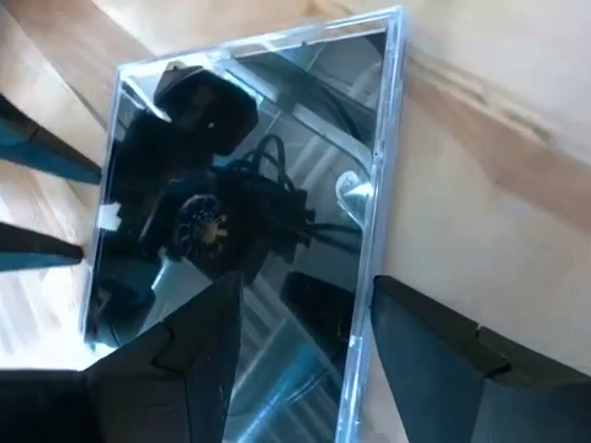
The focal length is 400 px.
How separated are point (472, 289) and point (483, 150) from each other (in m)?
0.04

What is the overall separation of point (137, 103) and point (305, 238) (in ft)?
0.38

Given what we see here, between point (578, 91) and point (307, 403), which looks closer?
point (578, 91)

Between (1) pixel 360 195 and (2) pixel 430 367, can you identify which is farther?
(1) pixel 360 195

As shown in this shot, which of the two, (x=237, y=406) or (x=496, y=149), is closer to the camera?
(x=496, y=149)

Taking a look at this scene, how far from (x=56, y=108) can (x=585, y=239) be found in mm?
292

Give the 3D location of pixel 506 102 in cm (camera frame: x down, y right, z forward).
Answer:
(-3.2, 5.6, 10.8)

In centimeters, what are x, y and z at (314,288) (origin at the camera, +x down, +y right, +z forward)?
(2.2, 0.6, 12.9)

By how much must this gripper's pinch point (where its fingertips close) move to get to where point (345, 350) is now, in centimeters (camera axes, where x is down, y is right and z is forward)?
(1.9, 1.0, 1.2)

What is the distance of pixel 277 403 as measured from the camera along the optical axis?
12.9 cm

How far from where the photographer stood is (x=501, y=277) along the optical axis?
103 millimetres

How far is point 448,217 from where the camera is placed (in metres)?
0.11

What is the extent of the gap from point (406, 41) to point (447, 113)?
29mm

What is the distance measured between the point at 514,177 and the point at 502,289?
2.9 cm

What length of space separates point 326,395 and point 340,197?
6.2 cm

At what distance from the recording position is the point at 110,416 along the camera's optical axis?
38 mm

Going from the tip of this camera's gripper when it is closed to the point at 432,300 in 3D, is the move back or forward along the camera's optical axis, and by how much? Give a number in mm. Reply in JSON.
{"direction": "back", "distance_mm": 22}

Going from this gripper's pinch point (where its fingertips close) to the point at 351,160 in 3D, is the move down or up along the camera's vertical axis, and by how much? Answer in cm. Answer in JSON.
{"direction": "up", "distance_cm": 4.0}

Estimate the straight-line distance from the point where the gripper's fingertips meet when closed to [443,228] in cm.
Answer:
4.1

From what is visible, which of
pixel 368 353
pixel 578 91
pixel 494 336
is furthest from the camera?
pixel 368 353

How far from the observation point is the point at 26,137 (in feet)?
0.54

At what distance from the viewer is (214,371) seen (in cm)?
7.6

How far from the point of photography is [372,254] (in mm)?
122

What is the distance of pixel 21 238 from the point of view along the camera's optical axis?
167mm

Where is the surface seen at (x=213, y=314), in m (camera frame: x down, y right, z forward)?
(0.018, -0.016, 0.079)

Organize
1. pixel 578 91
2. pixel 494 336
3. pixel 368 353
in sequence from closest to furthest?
pixel 494 336
pixel 578 91
pixel 368 353

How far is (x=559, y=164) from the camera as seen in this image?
0.10 meters
